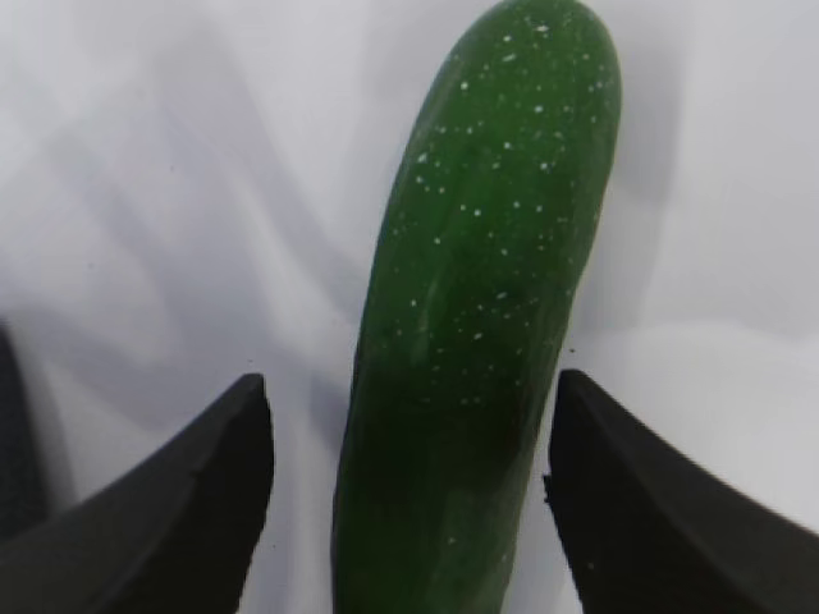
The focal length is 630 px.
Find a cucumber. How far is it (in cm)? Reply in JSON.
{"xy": [493, 210], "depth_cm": 12.3}
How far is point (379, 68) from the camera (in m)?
0.176
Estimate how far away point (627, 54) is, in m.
0.154
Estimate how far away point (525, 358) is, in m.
0.130
